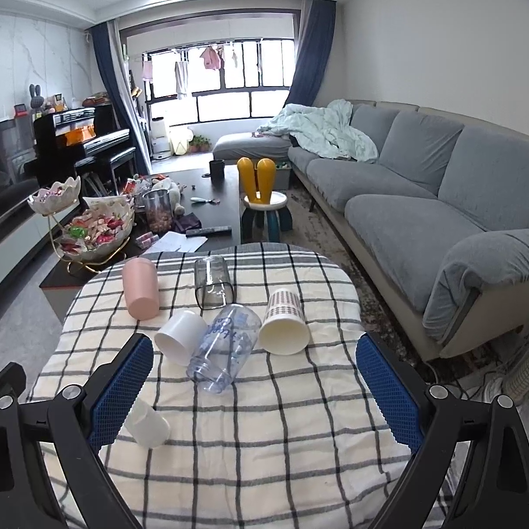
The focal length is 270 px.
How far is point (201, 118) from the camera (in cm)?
416.1
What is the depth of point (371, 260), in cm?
102.1
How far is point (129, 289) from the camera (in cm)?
44.0
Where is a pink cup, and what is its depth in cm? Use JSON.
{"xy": [140, 277], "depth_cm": 45.8}
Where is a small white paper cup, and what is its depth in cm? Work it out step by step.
Position in the image: (283, 334)
Edge pixels: (265, 317), (308, 329)
Apparent size = √((308 − 265)² + (329 − 317)²) = 45 px
Actual size ≈ 6.3 cm
Depth = focal length × actual size / apparent size = 270 × 6.3 / 45 = 37.8 cm
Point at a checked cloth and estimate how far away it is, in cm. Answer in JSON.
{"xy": [297, 447], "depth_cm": 26.4}
